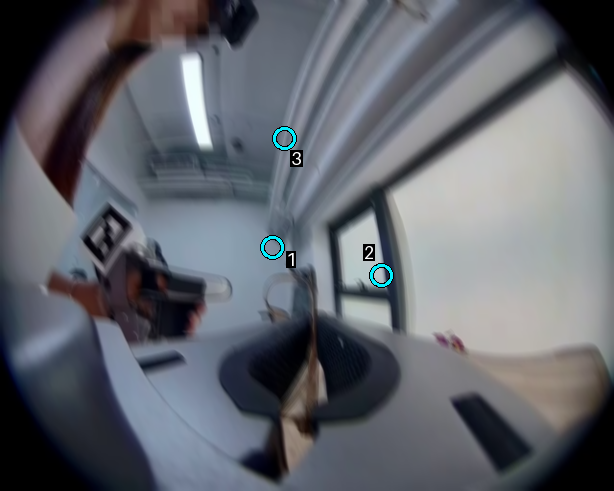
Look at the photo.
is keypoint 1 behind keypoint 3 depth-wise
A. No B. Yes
B
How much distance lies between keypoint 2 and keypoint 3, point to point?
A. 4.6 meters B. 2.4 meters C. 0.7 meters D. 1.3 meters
D
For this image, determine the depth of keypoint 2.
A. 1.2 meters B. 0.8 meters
A
